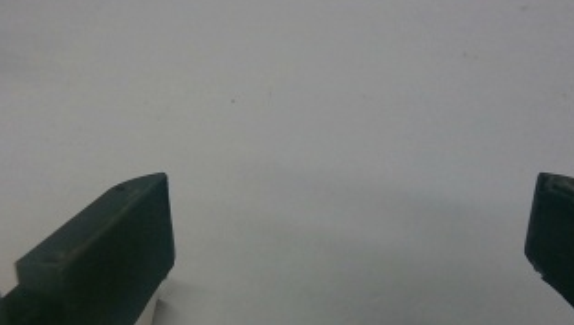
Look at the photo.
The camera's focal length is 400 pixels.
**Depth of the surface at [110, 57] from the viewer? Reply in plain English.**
27.2 cm or so.

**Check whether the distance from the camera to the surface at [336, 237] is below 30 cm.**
yes

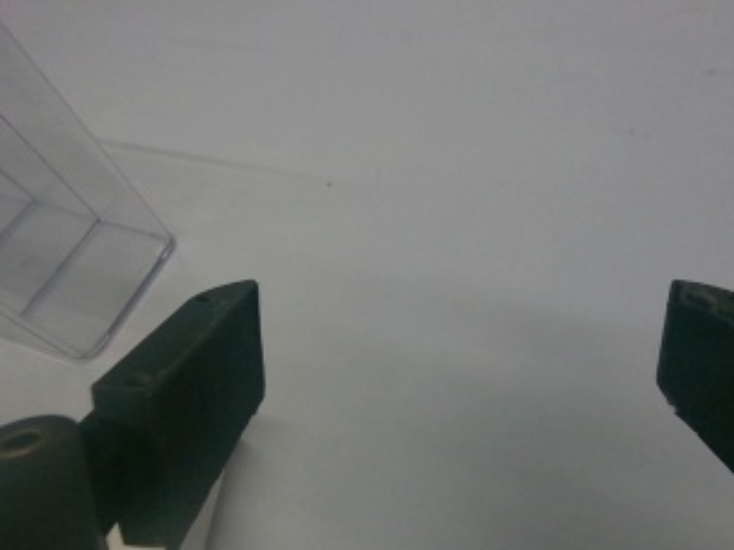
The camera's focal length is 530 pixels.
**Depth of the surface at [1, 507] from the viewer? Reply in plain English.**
5.3 cm or so.

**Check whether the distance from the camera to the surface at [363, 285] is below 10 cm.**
no

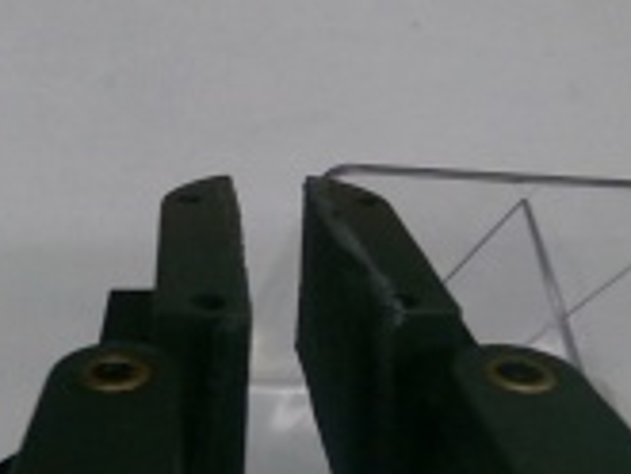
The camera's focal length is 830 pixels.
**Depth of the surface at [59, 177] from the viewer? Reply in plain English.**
24.0 cm or so.

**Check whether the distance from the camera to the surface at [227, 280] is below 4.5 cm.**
no

